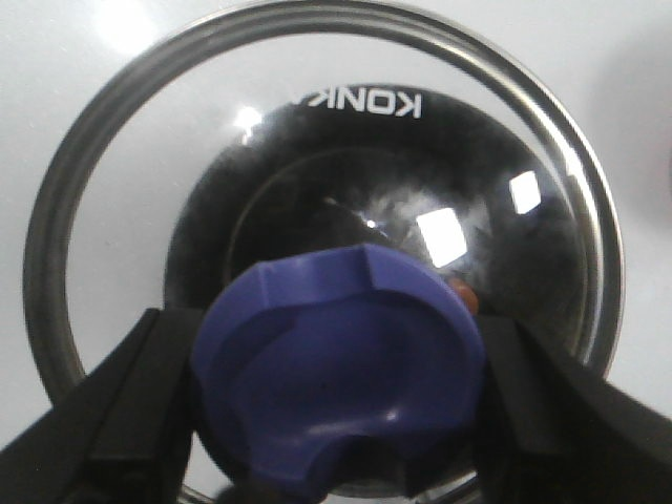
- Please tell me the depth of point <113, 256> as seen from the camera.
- Point <113, 256> has a depth from the camera of 29.2 centimetres.
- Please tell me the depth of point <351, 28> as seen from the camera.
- Point <351, 28> has a depth from the camera of 15.3 centimetres.
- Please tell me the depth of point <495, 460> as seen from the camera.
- Point <495, 460> has a depth from the camera of 8.7 centimetres.
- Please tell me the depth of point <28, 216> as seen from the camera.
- Point <28, 216> has a depth from the camera of 28.9 centimetres.
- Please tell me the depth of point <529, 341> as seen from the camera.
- Point <529, 341> has a depth from the camera of 9.8 centimetres.
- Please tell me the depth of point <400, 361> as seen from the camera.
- Point <400, 361> has a depth from the camera of 9.1 centimetres.
